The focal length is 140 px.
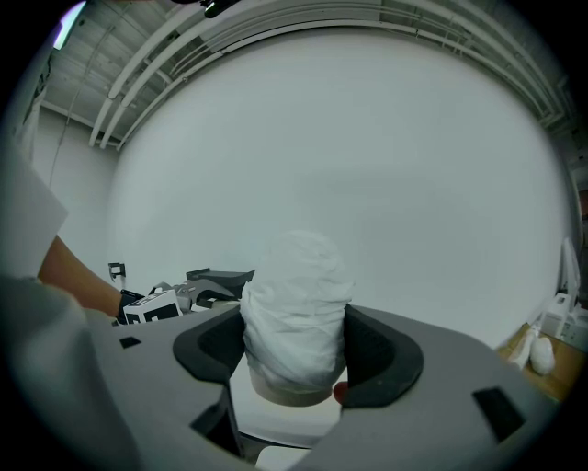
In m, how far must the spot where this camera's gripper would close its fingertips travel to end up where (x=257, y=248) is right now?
0.268

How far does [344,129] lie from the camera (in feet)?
1.065

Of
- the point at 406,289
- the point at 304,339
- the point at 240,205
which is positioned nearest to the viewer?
the point at 304,339

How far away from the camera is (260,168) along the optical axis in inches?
14.64

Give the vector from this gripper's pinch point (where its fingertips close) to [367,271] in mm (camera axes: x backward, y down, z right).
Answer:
(-193, 34, 184)

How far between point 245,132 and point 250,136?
0.036 metres

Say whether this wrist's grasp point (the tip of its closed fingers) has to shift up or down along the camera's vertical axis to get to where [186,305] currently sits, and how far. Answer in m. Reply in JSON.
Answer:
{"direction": "down", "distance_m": 0.057}

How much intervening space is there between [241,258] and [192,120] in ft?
2.507

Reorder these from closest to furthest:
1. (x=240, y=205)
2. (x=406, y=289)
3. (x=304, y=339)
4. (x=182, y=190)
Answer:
(x=304, y=339) → (x=406, y=289) → (x=240, y=205) → (x=182, y=190)

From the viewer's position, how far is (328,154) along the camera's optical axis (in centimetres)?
33.1

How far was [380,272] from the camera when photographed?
0.960 feet

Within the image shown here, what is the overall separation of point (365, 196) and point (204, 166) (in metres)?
0.538

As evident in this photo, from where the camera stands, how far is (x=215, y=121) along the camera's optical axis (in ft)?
1.466

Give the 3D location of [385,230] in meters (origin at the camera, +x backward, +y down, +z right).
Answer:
(-0.294, -0.011, 0.219)

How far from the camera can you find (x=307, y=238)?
0.322ft

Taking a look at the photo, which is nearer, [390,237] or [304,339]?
[304,339]

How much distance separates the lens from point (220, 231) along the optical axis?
0.391 meters

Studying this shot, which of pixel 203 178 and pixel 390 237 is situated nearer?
pixel 390 237

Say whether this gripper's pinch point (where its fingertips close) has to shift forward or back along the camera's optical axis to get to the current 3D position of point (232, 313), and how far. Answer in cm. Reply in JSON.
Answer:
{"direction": "back", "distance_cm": 2.2}

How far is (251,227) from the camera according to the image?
1.205 ft

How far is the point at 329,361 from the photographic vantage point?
2.93 inches

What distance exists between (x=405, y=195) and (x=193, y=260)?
26.10 inches

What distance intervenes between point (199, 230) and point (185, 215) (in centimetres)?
10.6

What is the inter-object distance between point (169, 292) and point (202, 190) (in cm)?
37.8

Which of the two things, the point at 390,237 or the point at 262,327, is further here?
the point at 390,237

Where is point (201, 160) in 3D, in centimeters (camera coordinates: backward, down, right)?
(-43.7, -28.4, -34.8)

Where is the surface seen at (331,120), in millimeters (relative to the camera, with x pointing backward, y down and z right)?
(-334, -336, 113)
